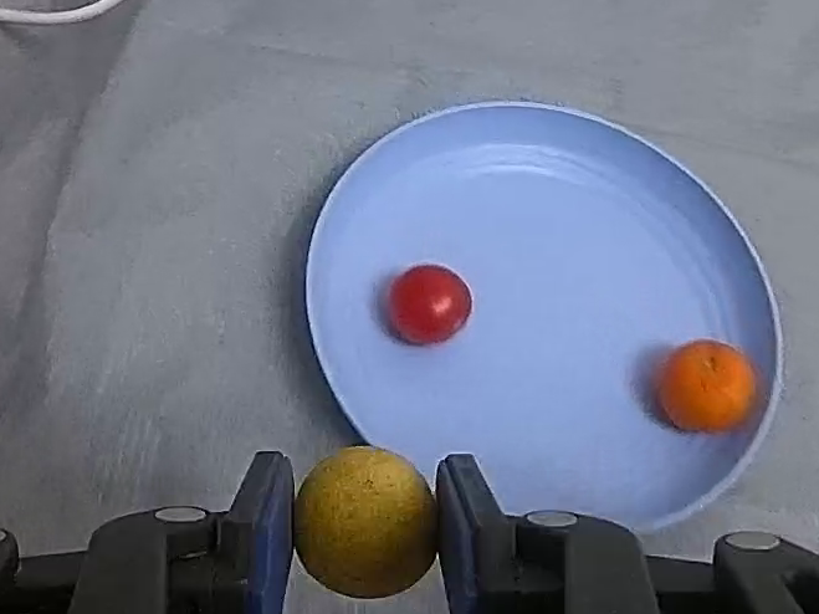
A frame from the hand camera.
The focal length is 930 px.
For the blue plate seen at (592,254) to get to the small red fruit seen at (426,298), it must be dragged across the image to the left.
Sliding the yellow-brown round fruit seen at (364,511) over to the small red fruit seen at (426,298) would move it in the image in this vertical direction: up.
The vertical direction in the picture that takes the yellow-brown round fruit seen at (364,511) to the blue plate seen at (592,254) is up.
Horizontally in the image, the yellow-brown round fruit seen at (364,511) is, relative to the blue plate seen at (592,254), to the left.
